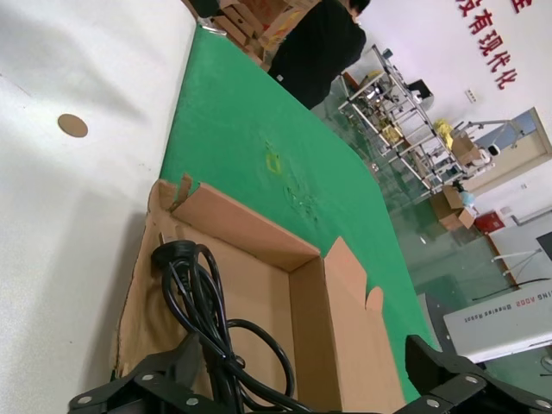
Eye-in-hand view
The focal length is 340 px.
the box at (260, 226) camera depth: 35 cm
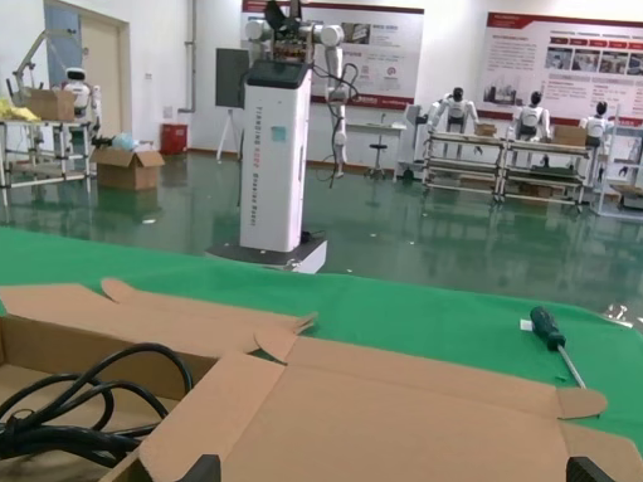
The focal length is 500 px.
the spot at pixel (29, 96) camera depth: 474 cm
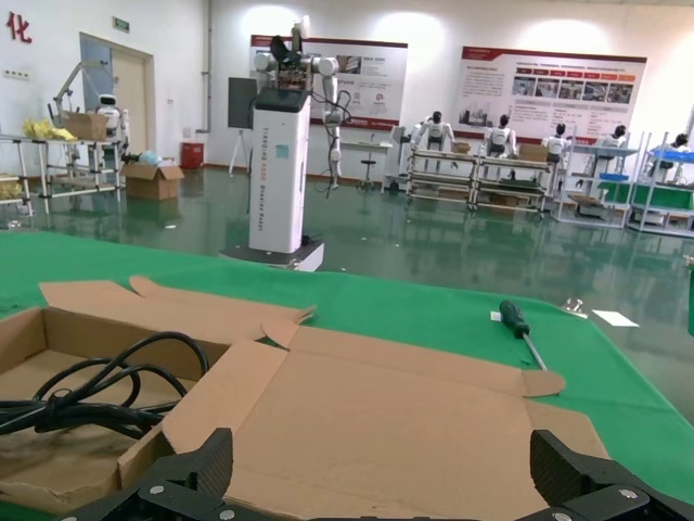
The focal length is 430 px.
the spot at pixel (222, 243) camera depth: 371 cm
